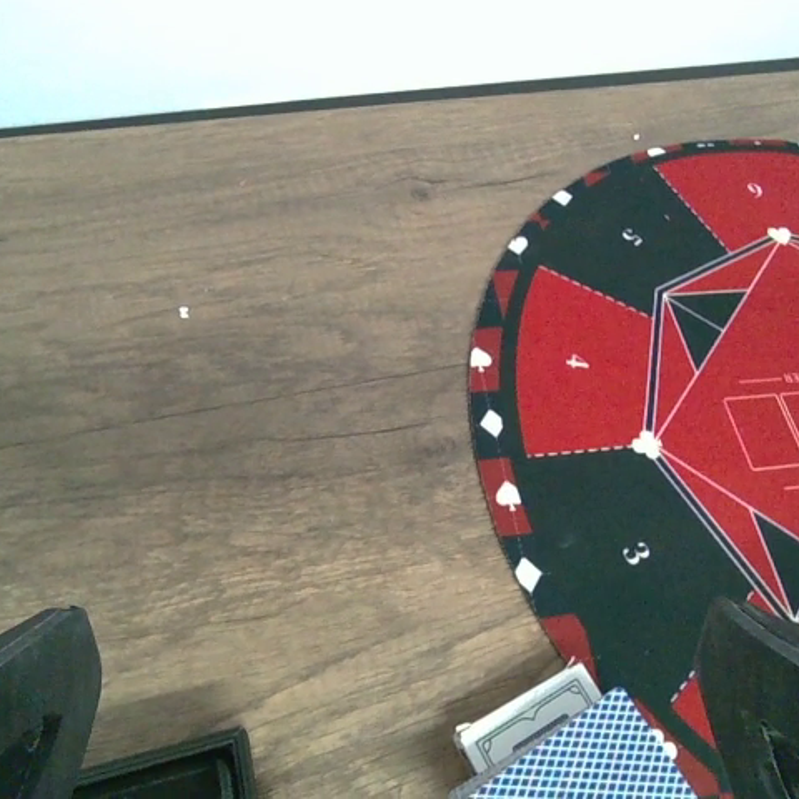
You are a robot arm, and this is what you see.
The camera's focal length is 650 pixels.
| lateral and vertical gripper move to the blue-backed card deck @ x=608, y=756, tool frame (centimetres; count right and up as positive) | (8.4, -16.3) |
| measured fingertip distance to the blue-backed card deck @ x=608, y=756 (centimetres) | 21.0 |
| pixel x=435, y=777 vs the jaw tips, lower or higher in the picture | lower |
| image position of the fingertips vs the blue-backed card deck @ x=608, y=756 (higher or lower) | higher |
